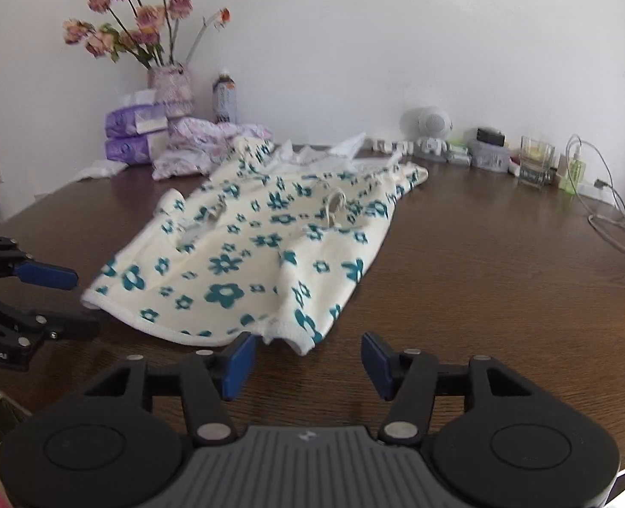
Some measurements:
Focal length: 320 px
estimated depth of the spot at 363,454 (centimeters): 5.0
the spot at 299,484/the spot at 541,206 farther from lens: spot at 541,206
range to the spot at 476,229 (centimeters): 37.5
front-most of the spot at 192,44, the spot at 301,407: spot at 301,407
